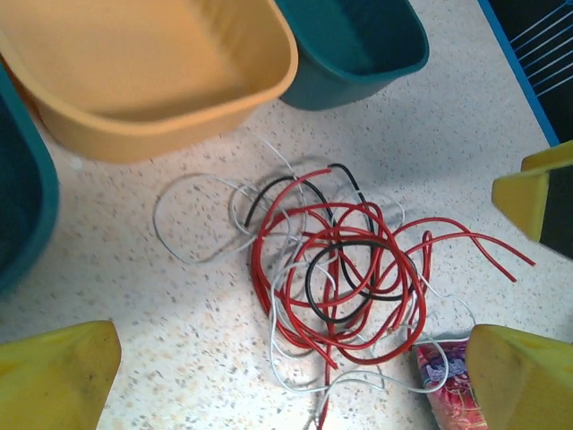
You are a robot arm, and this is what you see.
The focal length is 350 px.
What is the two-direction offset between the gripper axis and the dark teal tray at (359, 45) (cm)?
right 7.0 centimeters; up 6.6 centimeters
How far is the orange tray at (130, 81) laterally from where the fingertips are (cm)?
left 11.1 centimeters
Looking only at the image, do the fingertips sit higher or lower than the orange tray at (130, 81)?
lower
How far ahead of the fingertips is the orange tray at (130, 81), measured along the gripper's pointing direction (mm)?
181 millimeters
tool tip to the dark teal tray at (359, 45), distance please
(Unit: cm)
35.6 centimeters
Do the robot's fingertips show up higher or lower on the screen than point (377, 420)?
higher
